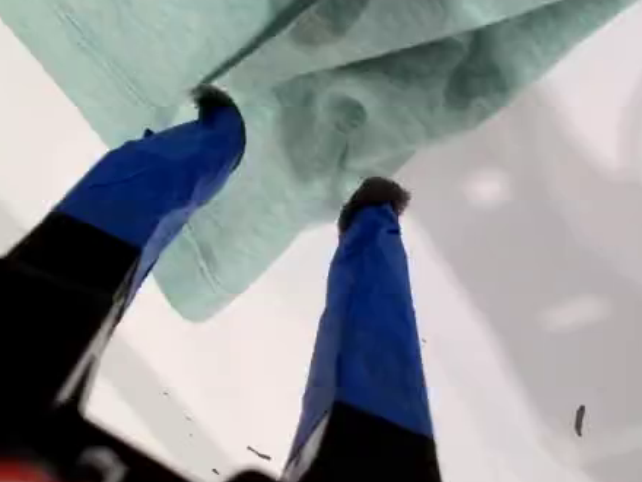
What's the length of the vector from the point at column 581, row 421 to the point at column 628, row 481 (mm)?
22

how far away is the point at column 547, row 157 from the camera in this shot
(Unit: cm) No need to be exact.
16

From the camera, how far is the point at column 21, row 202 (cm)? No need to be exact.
28

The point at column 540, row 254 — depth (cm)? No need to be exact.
17

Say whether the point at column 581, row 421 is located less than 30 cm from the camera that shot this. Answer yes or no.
Yes

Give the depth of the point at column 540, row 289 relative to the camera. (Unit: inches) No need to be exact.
7

